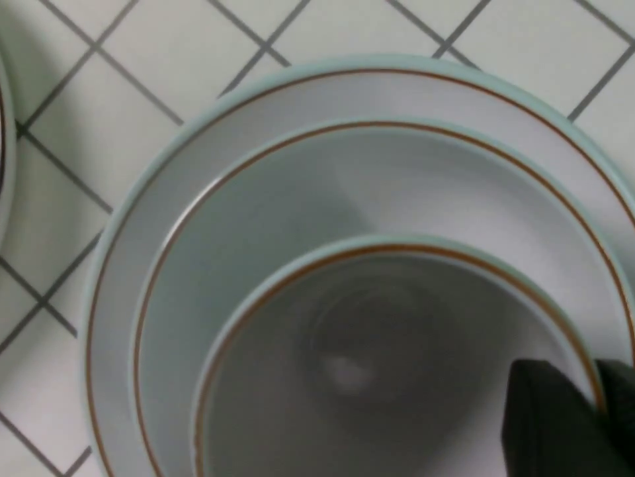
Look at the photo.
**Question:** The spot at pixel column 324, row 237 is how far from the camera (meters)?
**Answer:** 0.181 meters

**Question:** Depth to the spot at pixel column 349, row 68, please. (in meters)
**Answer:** 0.190 meters

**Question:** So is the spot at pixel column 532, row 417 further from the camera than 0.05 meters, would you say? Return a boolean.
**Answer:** true

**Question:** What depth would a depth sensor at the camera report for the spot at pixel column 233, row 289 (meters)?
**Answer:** 0.177 meters

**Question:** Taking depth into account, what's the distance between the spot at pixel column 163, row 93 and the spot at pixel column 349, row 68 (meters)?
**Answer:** 0.071 meters

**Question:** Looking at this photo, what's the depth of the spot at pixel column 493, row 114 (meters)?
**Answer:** 0.183 meters

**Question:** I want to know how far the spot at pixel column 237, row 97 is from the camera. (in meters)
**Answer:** 0.194 meters

